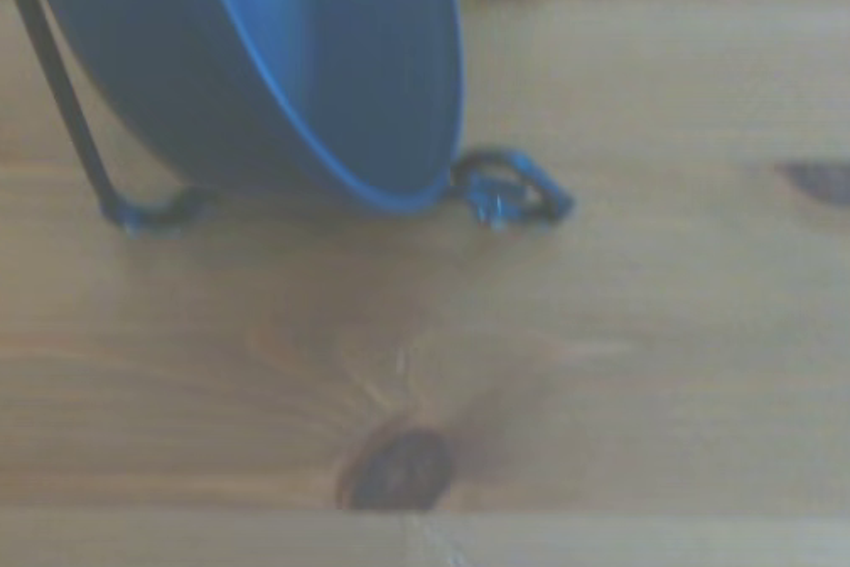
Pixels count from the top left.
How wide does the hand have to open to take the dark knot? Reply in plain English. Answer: Around 2.7 centimetres, I'd say.
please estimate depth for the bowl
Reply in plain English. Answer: I'd estimate 28.1 centimetres.
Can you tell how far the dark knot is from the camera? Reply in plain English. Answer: Estimated at 26.0 centimetres.
